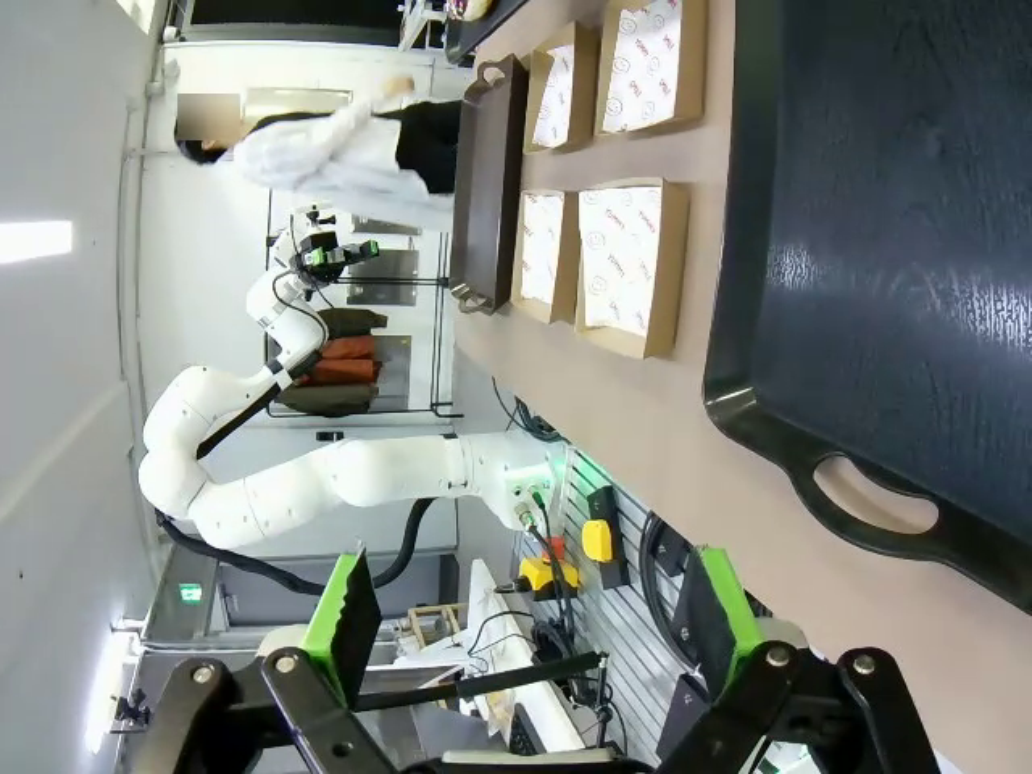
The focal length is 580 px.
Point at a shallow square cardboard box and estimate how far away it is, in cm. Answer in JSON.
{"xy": [657, 342], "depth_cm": 46.4}
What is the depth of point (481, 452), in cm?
101.6
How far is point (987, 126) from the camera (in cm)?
18.9
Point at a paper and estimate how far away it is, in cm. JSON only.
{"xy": [618, 216], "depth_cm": 50.2}
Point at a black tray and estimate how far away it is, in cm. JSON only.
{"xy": [873, 334], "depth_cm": 27.5}
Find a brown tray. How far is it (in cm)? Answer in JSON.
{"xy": [492, 104], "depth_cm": 89.7}
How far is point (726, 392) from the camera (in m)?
0.37
